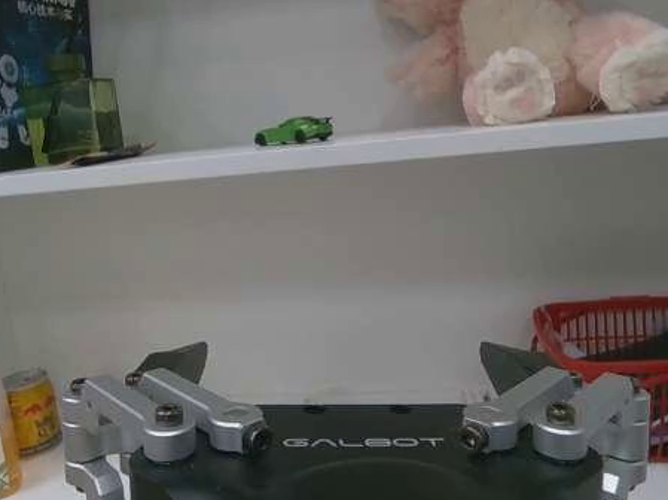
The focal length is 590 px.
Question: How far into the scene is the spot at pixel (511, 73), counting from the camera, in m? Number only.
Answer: 0.493

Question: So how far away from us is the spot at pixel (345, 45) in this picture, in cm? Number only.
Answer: 68.2

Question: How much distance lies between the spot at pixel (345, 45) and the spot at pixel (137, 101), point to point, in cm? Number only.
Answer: 27.4

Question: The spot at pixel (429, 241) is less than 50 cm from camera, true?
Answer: No

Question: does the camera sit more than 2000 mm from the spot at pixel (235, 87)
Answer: No

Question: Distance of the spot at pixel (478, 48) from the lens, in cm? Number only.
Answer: 57.3

